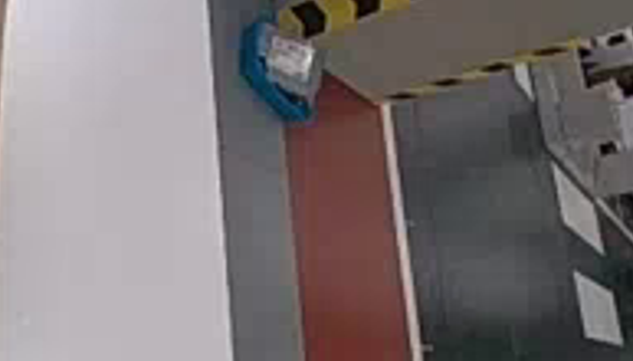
**Question:** What's the camera's distance to point <319, 356>? In inches, please. A rough figure will do. Don't use digits.
**Answer:** ninety-four inches

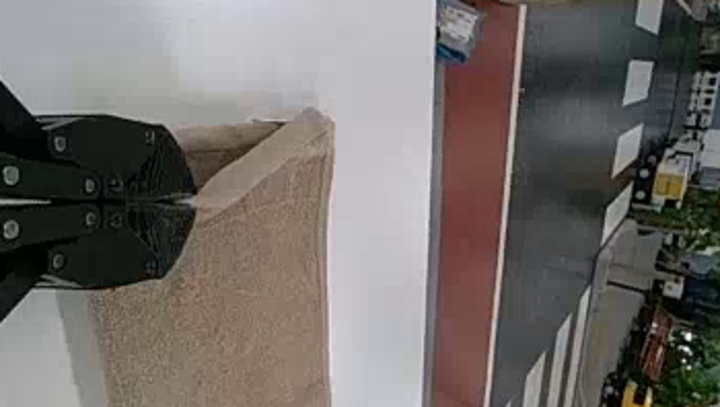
**Question:** What's the camera's distance to point <558, 114>? In inches, please. A rough figure will do. Don't use digits.
**Answer:** one hundred forty-six inches

